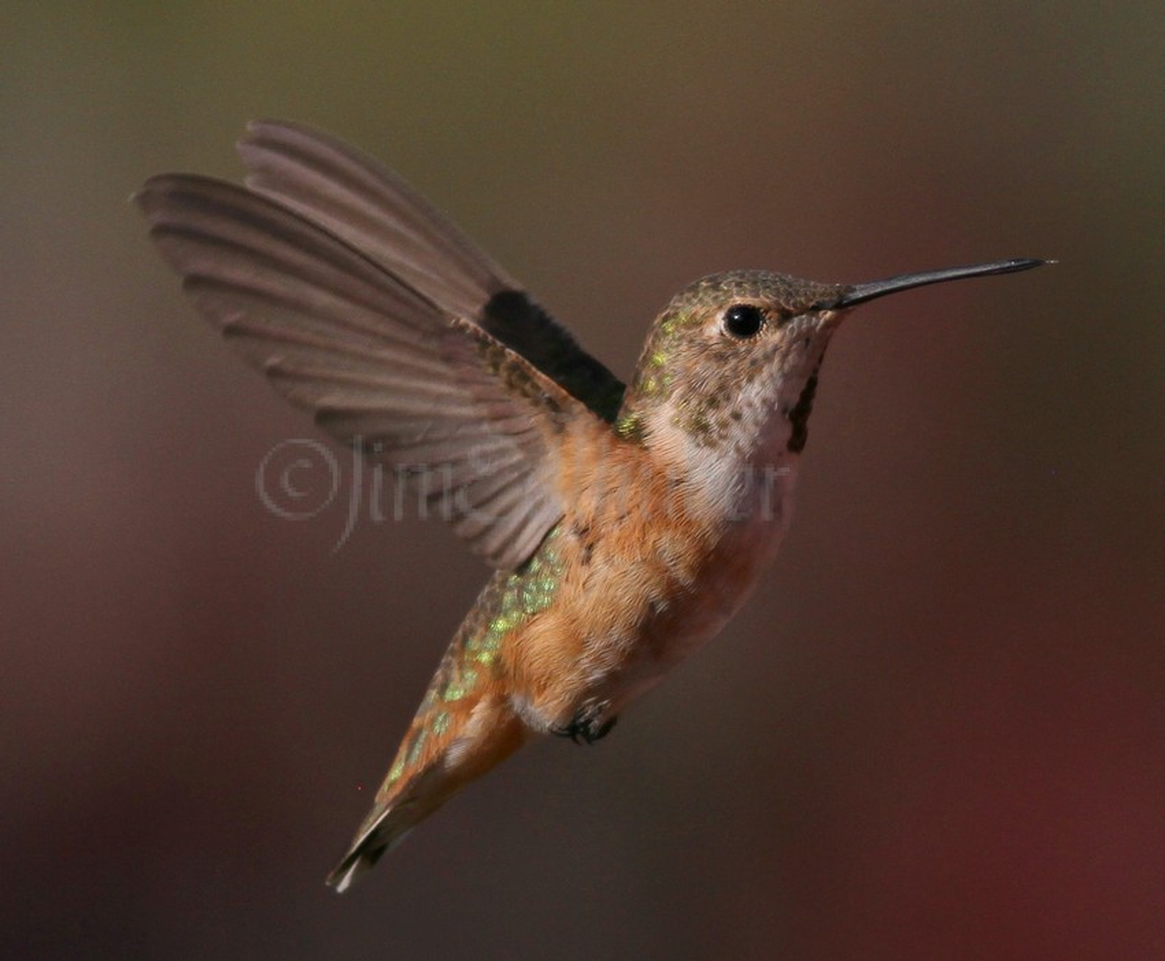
the hummingbird seen at x=513, y=436 depth estimate: 179 mm.
the spot at x=384, y=322 distance from viewpoint: 174 mm.
lens-to-spot at x=355, y=209 distance: 201 mm.
dist the spot at x=481, y=692 to the hummingbird seen at x=513, y=436: 29 mm.
lens-to-spot at x=481, y=692 distance: 197 mm.
the spot at x=553, y=351 z distance from camera: 201 mm.
3D dist the spot at x=355, y=209 to the spot at x=384, y=322: 31 mm.
